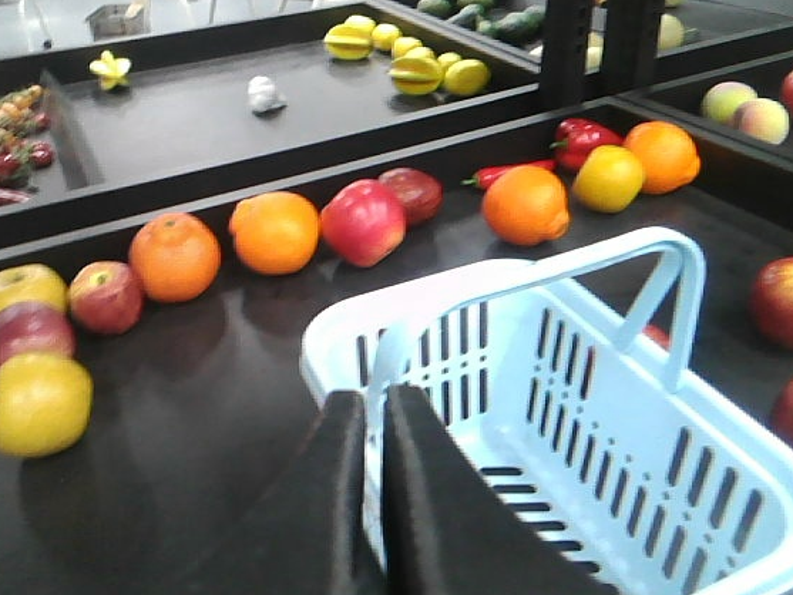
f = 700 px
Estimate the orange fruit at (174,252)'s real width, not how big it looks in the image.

approx. 8.5 centimetres

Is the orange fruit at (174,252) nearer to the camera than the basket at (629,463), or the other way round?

the basket

